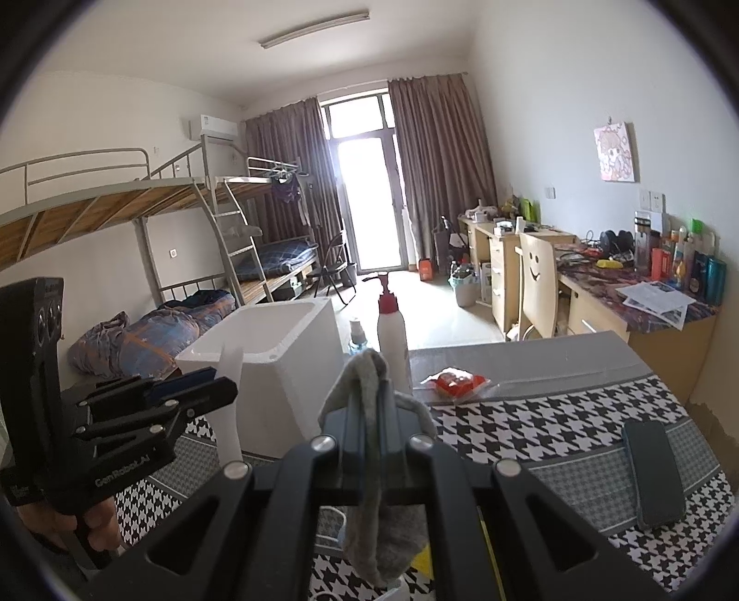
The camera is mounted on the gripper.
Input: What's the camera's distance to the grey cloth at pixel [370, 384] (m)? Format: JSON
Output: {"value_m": 0.11}
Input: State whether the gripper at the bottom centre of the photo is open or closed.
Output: It is closed on a grey cloth.
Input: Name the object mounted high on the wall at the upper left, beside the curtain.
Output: It is a white air conditioner.
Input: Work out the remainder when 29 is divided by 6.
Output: The remainder is 5.
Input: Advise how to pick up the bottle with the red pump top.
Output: Grip it around its white body and keep it upright, without pressing down on the pump.
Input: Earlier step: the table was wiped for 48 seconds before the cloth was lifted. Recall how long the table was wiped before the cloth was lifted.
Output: The table was wiped for 48 seconds.
